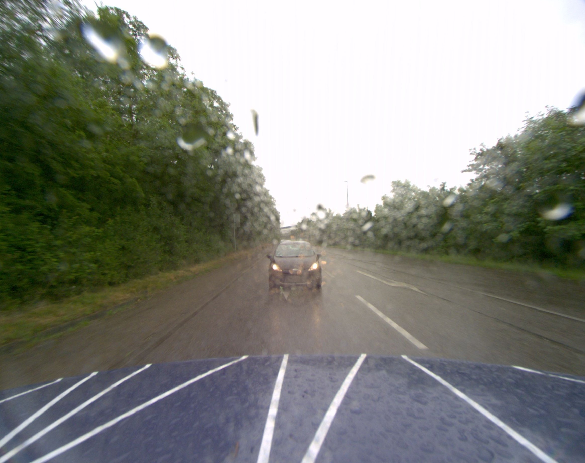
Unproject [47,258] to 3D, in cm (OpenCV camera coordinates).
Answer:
(-558, 62, 503)

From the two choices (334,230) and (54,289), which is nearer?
(54,289)

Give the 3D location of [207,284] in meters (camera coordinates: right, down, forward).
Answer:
(-3.18, 1.99, 8.42)

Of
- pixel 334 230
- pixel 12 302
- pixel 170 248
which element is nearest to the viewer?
pixel 12 302

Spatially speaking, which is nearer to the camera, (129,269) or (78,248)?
(78,248)

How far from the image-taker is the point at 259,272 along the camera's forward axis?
11726 mm

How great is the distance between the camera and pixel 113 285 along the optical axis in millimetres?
6736

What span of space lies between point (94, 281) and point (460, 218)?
67.5 feet

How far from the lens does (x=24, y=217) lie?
555cm

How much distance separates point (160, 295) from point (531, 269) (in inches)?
592

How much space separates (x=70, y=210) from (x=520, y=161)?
60.8 feet

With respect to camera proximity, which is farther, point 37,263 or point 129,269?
point 129,269

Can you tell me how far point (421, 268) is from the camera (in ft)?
38.2

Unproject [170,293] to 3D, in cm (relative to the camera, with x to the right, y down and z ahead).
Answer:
(-424, 214, 774)

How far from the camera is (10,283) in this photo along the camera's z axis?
4273 millimetres

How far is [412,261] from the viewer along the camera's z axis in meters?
14.9

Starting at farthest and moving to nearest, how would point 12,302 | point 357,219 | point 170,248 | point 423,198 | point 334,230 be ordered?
point 334,230
point 357,219
point 423,198
point 170,248
point 12,302

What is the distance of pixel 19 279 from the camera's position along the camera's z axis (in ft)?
14.7

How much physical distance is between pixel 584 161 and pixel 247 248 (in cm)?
2581

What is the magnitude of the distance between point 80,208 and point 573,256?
18.1 m

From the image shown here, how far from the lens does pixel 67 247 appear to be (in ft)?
18.7

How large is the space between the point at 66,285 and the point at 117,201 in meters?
5.54

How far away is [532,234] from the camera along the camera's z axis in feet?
37.8
